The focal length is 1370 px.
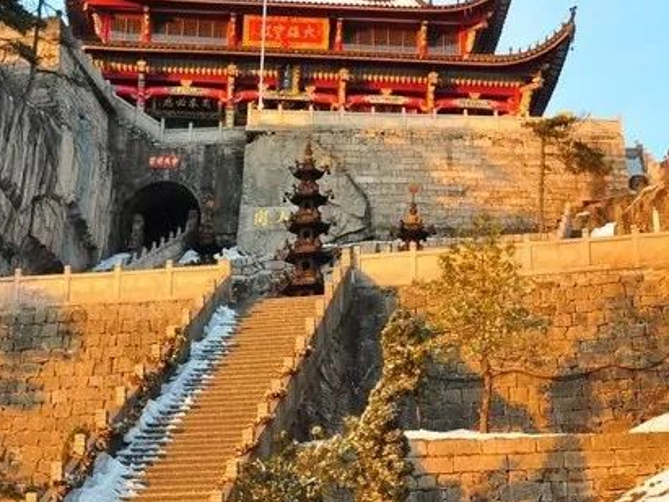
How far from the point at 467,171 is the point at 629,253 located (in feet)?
59.2

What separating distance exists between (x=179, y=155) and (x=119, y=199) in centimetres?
300

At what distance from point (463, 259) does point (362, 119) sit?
23.5m

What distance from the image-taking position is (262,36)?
57.4m

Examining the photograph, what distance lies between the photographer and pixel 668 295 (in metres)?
29.2

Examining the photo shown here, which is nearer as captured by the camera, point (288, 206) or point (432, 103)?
point (288, 206)

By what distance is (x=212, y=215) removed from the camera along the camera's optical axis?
48.2 m

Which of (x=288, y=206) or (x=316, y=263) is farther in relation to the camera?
(x=288, y=206)

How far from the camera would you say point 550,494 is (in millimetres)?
21482

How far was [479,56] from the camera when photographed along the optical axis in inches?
2337

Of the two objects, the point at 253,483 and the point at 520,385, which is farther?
the point at 520,385

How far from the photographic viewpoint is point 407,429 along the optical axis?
25.3 m

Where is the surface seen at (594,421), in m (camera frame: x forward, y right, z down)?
(28.06, 5.23, 3.42)

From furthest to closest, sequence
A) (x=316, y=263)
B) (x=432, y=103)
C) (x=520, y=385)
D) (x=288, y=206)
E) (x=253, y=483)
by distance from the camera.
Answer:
(x=432, y=103)
(x=288, y=206)
(x=316, y=263)
(x=520, y=385)
(x=253, y=483)

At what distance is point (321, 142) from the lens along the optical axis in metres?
48.1

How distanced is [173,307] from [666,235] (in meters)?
10.8

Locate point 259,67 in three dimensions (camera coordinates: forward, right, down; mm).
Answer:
(57881, -3192, -7795)

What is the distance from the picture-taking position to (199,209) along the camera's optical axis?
4821cm

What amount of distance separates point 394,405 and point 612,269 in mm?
12237

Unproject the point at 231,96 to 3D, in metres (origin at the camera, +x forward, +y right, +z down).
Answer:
(57.34, -4.33, -6.49)

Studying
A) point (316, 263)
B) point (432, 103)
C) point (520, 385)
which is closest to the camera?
point (520, 385)

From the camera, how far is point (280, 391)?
23.3 meters

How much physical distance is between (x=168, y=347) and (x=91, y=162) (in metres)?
19.2
